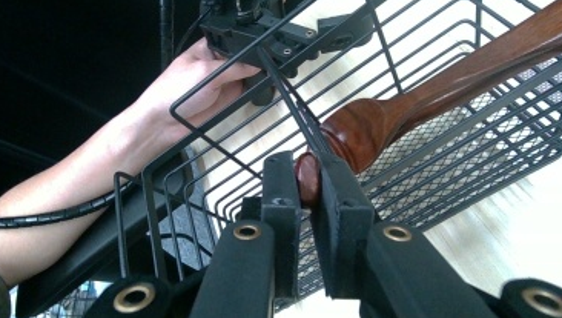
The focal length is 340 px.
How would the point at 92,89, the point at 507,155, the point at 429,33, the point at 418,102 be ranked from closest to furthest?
1. the point at 418,102
2. the point at 507,155
3. the point at 429,33
4. the point at 92,89

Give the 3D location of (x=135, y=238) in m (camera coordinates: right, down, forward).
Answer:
(-0.142, 0.078, 0.322)

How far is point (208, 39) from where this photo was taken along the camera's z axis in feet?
0.84

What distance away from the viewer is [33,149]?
1020 millimetres

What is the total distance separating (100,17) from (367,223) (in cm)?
110.3

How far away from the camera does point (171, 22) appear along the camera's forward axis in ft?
0.90

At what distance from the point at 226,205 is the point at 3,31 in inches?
38.84

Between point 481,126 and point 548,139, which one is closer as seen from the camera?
point 548,139

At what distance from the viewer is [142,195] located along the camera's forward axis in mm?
317

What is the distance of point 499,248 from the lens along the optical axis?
0.21 meters

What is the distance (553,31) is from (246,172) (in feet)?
0.82

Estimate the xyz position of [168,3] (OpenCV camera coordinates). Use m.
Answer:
(-0.092, -0.126, 0.264)

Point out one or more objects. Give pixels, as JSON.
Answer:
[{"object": "basket", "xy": [472, 132]}]

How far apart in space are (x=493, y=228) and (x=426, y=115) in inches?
4.44

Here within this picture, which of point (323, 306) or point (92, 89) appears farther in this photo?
point (92, 89)

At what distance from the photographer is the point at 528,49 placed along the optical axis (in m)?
0.11

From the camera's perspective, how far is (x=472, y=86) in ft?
0.43

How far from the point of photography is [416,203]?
0.753ft
